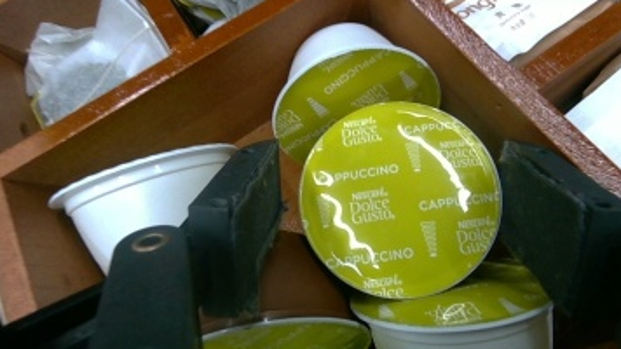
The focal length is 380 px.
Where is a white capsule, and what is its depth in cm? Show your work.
Location: (136, 196)
Edges: (78, 234), (214, 143)
Size in pixels = √((214 − 78)² + (234 − 143)²) = 164 px
Actual size ≈ 4.4 cm
Distance = focal length × actual size / size in pixels = 380 × 4.4 / 164 = 10.2 cm
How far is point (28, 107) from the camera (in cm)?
12.9
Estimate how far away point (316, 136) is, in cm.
12.1
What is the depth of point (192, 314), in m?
0.05
